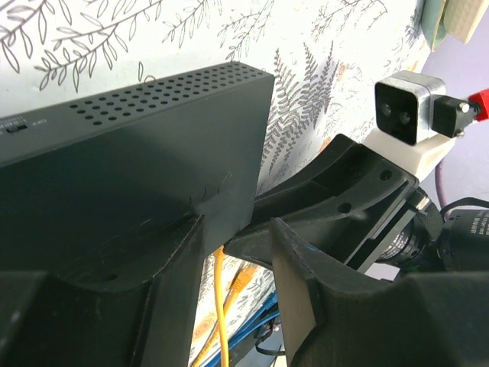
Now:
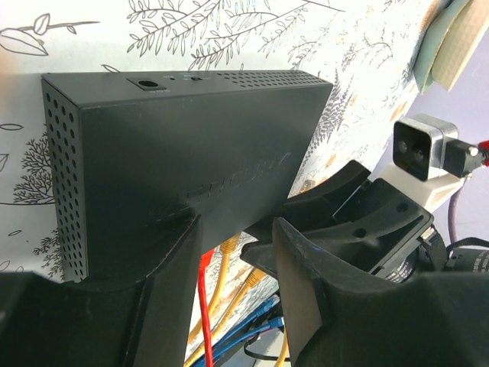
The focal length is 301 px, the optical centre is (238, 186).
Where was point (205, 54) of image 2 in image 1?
[64, 62]
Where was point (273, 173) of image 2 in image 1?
[222, 191]
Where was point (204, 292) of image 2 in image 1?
hidden
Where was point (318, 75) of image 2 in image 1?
[275, 56]
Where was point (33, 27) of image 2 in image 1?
out of view
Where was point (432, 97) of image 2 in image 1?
[450, 50]
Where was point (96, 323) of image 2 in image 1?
on the gripper
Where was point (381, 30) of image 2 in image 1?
out of view
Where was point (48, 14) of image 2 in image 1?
out of view
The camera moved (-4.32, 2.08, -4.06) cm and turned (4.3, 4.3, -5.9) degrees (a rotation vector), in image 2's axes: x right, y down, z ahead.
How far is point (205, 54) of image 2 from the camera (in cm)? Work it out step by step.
Match in image 1: (64, 62)
Lens distortion: small
With the camera's turn undone = (64, 62) rotated by (-4.3, -4.3, 5.9) degrees = (51, 64)
Disparity in x = 51 - 205 = -154 px
Pixels from centre = 51 - 238 = -187 px
Depth = (focal length × move right - pixels from centre × move ahead) / disparity = (301 × (-4.32) - (-187) × (-4.06)) / (-154) = (-1300.32 - 759.22) / (-154) = -2059.54 / (-154) = 13.4 cm
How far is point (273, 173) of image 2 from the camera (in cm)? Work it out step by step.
Match in image 1: (222, 191)
Lens distortion: small
With the camera's turn undone = (222, 191) rotated by (-4.3, -4.3, 5.9) degrees = (198, 211)
Disparity in x = 198 - 273 = -75 px
Pixels from centre = 198 - 238 = -40 px
Depth = (focal length × move right - pixels from centre × move ahead) / disparity = (301 × (-4.32) - (-40) × (-4.06)) / (-75) = (-1300.32 - 162.4) / (-75) = -1462.72 / (-75) = 19.5 cm
